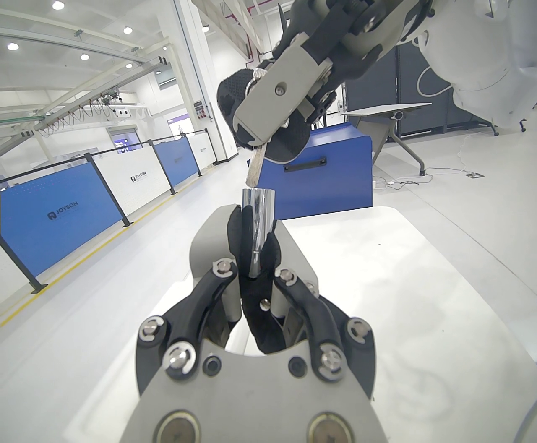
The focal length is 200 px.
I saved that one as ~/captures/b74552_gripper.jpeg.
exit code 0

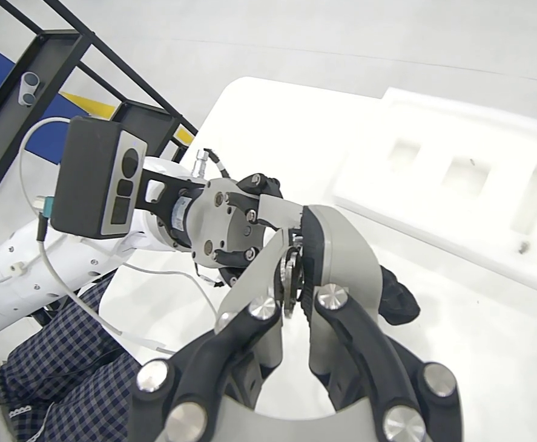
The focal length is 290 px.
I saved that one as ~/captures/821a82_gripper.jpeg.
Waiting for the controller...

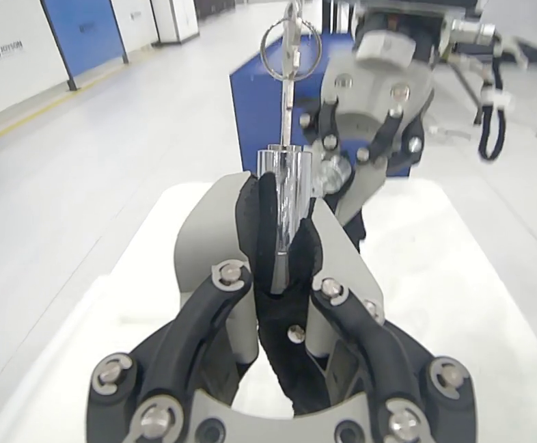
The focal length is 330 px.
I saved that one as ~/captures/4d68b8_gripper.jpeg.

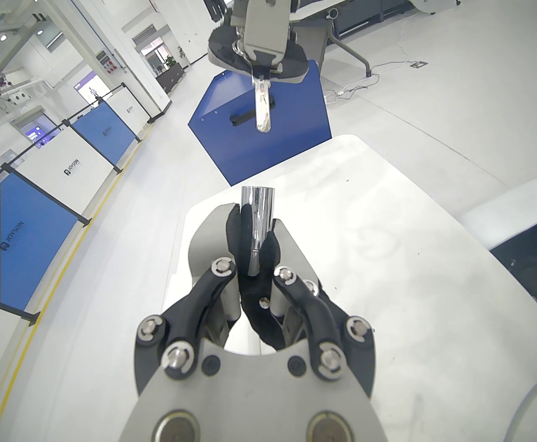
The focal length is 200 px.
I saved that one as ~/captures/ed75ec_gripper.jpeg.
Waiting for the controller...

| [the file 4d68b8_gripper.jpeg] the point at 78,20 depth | 151.5 inches |
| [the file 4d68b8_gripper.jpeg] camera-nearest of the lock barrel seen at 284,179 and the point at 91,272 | the lock barrel seen at 284,179 |
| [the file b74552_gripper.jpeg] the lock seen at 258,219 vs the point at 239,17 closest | the lock seen at 258,219 |
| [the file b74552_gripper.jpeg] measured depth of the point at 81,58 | 166.2 inches |
